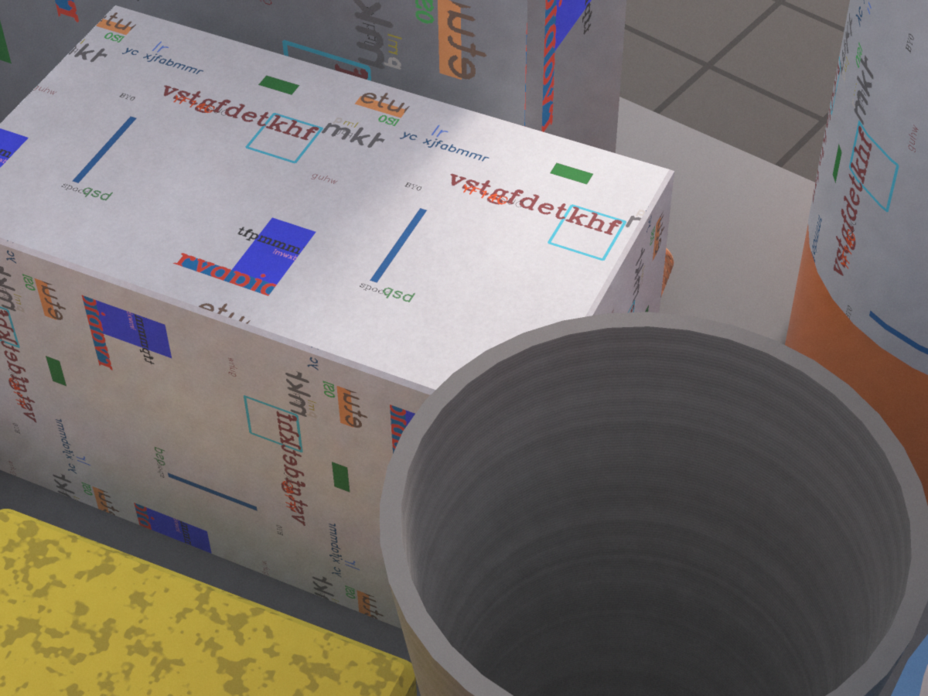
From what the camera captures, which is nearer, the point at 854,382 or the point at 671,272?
the point at 854,382

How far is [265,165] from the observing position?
12.74 inches

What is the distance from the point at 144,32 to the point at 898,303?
0.16m

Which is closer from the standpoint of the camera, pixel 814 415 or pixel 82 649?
pixel 814 415

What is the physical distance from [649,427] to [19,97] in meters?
0.22

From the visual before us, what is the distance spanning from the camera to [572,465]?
282 millimetres

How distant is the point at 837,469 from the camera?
26.0cm

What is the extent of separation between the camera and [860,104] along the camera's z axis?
0.32 m

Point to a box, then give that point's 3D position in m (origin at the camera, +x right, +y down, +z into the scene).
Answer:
[276, 284], at (-0.033, -0.011, 0.303)

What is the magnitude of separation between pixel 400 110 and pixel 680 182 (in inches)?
4.71

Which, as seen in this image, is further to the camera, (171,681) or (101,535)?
(101,535)

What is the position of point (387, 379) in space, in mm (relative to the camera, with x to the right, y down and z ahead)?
(-13, 5, 289)

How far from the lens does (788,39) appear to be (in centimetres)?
47.4

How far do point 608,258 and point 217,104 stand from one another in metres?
0.09

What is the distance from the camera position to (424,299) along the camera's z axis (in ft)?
0.98

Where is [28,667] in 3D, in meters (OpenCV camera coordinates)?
(-0.078, 0.057, 0.310)

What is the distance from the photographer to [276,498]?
1.087 feet

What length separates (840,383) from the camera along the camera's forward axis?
0.26 meters
